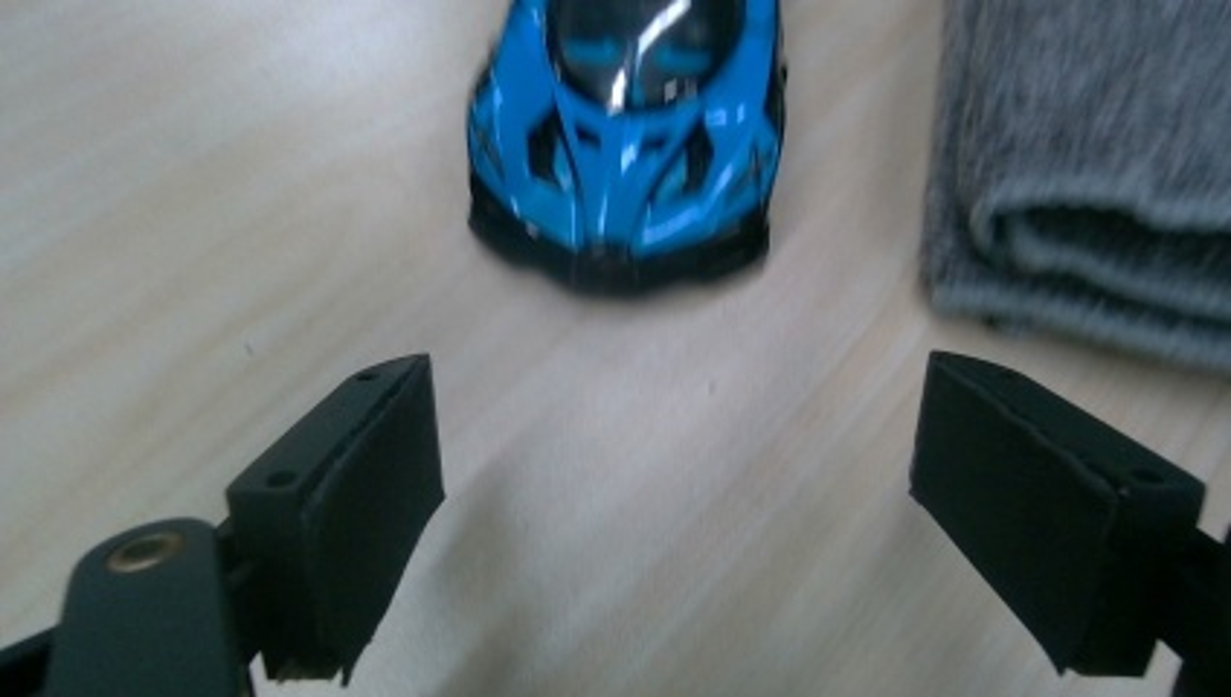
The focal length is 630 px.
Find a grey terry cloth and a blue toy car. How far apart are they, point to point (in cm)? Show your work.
Grey terry cloth: pixel (1078, 219), depth ≈ 11.8 cm
Blue toy car: pixel (625, 120), depth ≈ 13.4 cm
Offset in the image plane ≈ 8.9 cm
Depth offset = 13.4 - 11.8 = 1.6 cm
Straight-line distance = sqrt(offset in the image plane^2 + depth offset^2) = sqrt(8.9^2 + 1.6^2) = 9.0 cm
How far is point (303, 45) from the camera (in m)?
0.178
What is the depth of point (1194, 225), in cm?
11.0
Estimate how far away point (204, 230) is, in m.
0.149
